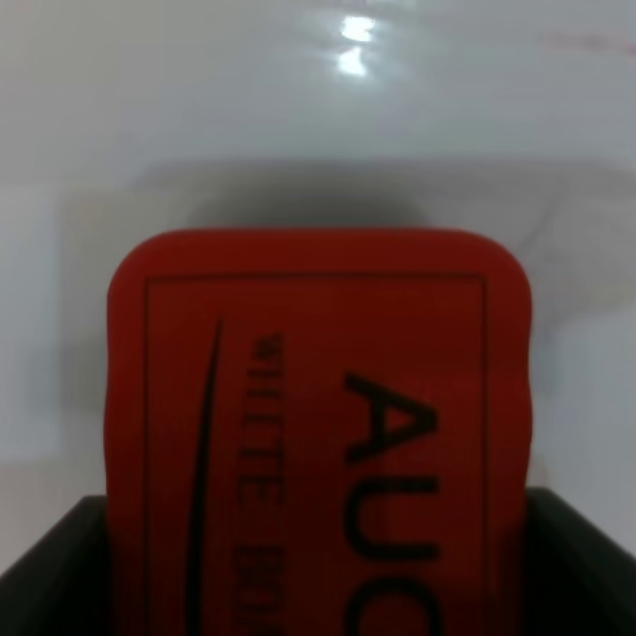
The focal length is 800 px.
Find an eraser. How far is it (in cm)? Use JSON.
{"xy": [316, 425], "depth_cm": 9.9}
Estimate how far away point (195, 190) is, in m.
0.130
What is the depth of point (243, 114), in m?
0.127
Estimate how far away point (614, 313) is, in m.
0.137
